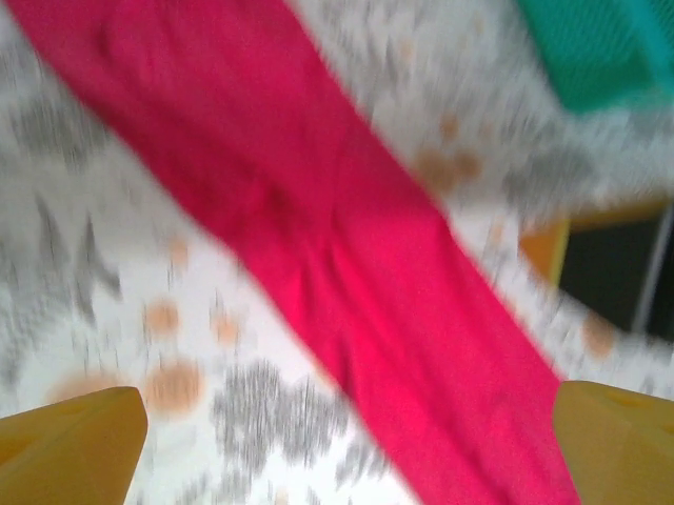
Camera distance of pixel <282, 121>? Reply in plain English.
Roughly 28.5 centimetres from the viewpoint.
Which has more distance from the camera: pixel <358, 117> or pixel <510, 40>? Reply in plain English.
It would be pixel <510, 40>.
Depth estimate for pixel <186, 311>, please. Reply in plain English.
Estimated at 24.2 centimetres.
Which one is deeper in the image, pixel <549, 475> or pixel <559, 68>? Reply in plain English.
Looks like pixel <559, 68>.
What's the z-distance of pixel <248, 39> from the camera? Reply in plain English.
It's roughly 29.6 centimetres from the lens.
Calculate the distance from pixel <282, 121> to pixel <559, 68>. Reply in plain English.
My estimate is 33.7 centimetres.
